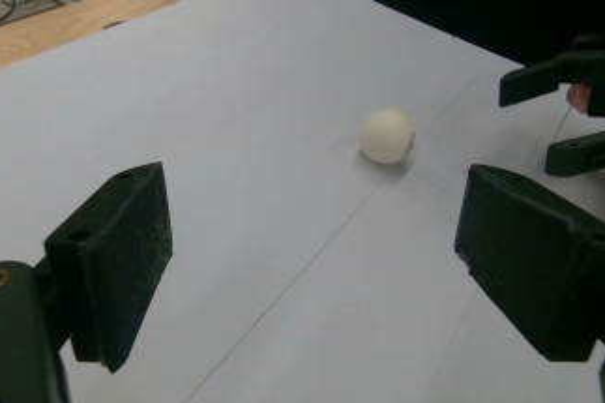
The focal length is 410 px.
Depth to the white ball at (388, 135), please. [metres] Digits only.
0.288

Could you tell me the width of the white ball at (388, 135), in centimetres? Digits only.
3.7

